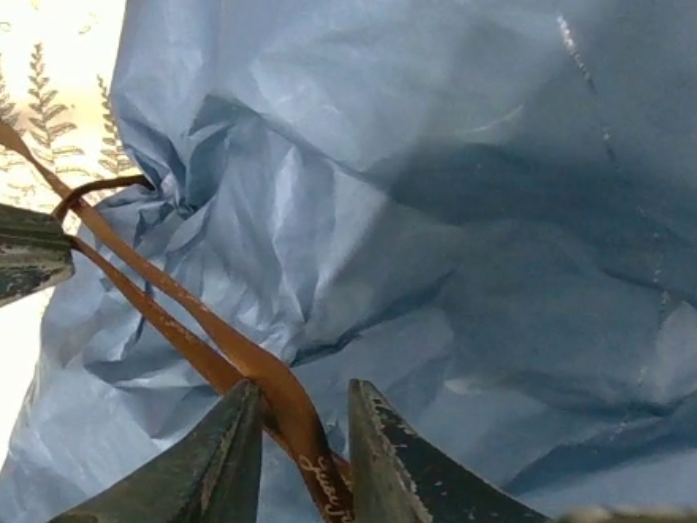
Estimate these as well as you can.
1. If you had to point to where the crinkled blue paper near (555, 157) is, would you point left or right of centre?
right
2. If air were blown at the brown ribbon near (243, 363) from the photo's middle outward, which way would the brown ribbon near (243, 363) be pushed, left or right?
left
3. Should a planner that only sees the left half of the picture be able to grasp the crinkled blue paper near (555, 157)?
no
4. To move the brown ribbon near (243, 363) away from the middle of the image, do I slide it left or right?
left
